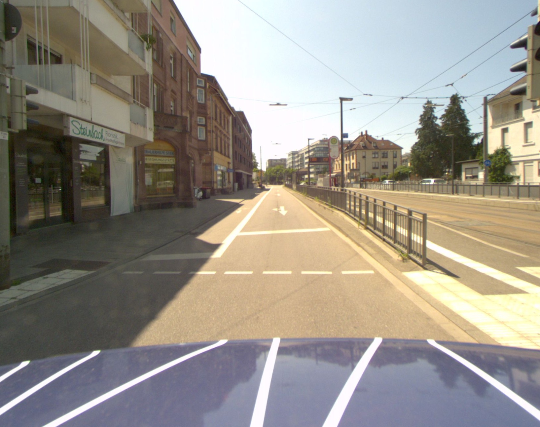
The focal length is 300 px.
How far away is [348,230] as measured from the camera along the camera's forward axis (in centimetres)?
921

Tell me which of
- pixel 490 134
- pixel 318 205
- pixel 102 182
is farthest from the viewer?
pixel 490 134

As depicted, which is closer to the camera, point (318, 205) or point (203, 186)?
point (318, 205)

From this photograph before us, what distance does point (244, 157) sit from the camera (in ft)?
209

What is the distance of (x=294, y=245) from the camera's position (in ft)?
26.4

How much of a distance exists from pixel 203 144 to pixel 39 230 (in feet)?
63.7

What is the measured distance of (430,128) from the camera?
172 ft

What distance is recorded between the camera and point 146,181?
16.7m

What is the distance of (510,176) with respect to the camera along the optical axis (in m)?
30.8

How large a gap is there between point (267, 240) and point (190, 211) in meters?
9.48

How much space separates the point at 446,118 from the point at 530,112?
196 feet

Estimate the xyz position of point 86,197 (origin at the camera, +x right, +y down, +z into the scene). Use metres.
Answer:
(-7.32, -0.67, 12.17)

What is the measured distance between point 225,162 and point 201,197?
58.3ft

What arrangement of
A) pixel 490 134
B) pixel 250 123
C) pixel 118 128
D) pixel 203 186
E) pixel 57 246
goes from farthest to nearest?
1. pixel 250 123
2. pixel 490 134
3. pixel 203 186
4. pixel 118 128
5. pixel 57 246

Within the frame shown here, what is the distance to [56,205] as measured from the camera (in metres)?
10.6

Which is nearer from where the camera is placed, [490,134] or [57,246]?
[57,246]

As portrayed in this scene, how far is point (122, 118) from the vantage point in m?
10.5

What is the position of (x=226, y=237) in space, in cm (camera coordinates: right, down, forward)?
(-142, 75, 989)

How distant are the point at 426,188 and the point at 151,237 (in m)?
25.5

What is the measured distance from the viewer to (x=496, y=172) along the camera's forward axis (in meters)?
32.4

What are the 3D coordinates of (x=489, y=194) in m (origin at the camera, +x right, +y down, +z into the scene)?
(14.28, -1.27, 19.18)

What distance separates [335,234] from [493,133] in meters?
34.8

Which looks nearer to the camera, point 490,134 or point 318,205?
point 318,205
